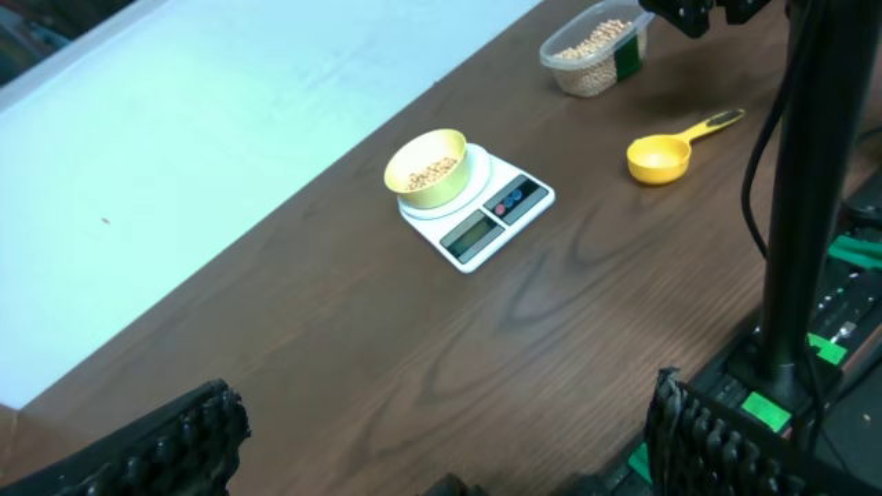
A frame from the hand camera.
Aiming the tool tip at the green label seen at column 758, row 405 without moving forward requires 9 inches right and 6 inches down.
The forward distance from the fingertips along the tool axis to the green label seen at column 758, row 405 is 6 inches.
